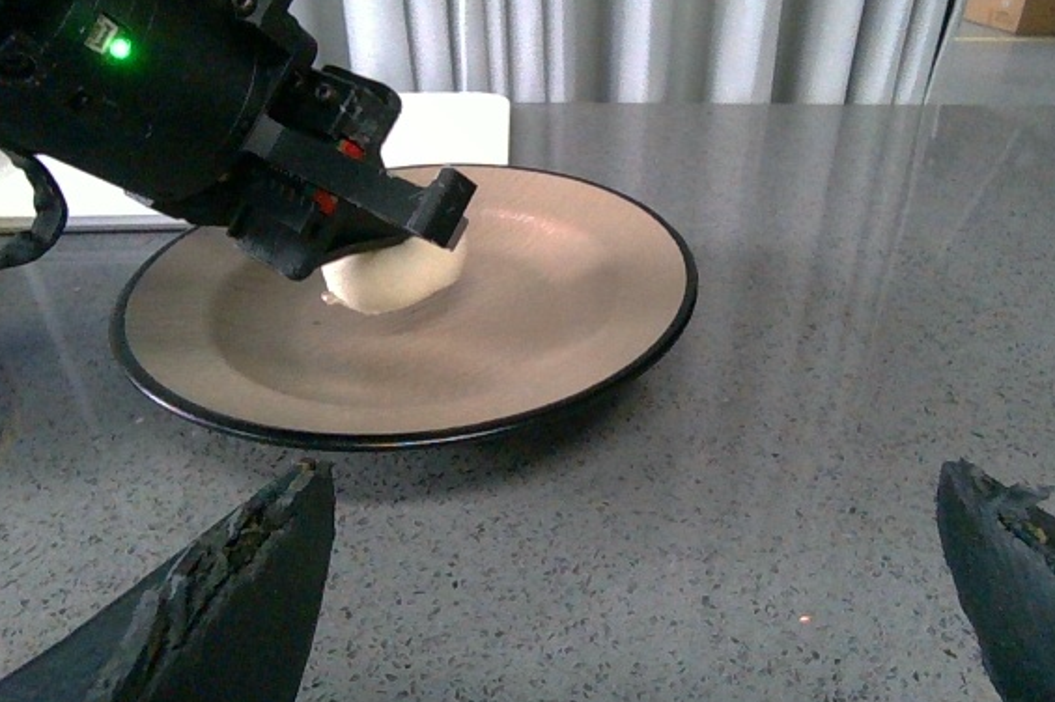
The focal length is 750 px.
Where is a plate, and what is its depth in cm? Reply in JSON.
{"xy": [572, 295], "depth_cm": 32.6}
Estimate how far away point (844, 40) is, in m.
0.695
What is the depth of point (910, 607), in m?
0.217
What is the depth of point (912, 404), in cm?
30.5
